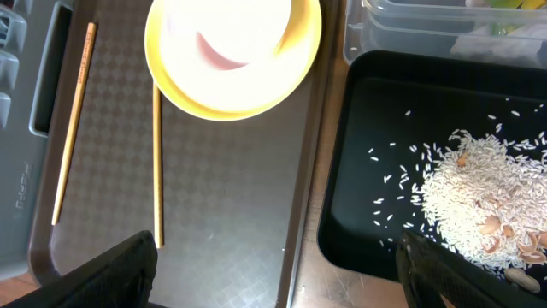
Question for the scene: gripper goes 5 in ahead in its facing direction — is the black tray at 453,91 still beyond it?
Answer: yep
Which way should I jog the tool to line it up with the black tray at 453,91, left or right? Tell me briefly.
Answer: Pretty sure it's right.
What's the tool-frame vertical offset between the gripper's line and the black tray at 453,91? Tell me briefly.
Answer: Around 0.6 in up, I think.
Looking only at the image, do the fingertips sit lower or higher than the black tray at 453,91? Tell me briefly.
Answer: In the image, the fingertips appear lower than the black tray at 453,91.
